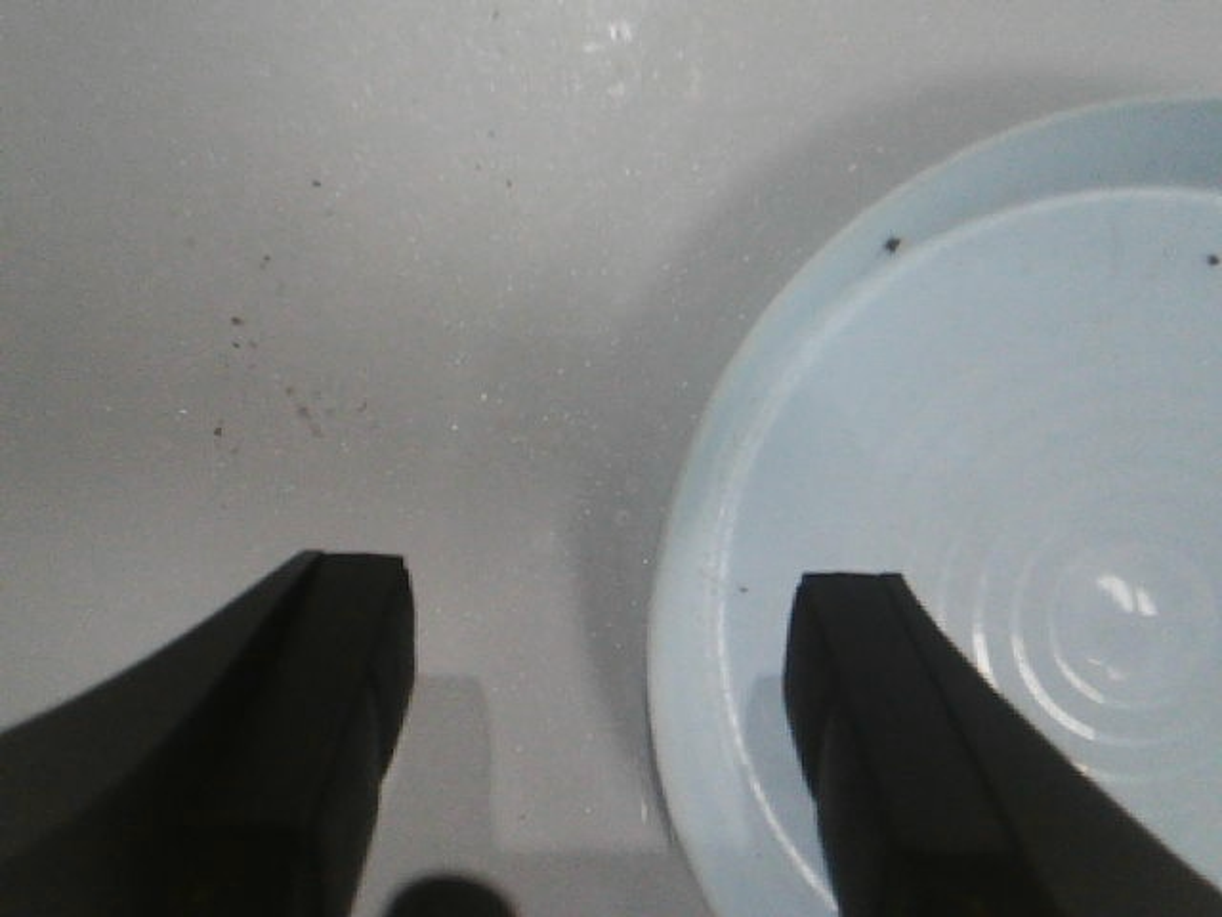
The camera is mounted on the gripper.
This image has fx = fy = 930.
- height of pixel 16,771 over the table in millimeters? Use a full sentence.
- Pixel 16,771 is 107 mm above the table.
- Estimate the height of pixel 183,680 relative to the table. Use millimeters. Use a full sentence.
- Measured up from the table, pixel 183,680 is at 95 mm.
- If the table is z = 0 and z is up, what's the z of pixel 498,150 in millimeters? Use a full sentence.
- Pixel 498,150 is 0 mm above the table.
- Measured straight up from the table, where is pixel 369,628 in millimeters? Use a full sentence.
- Measured up from the table, pixel 369,628 is at 78 mm.
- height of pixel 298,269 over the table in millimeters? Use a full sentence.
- Pixel 298,269 is 0 mm above the table.
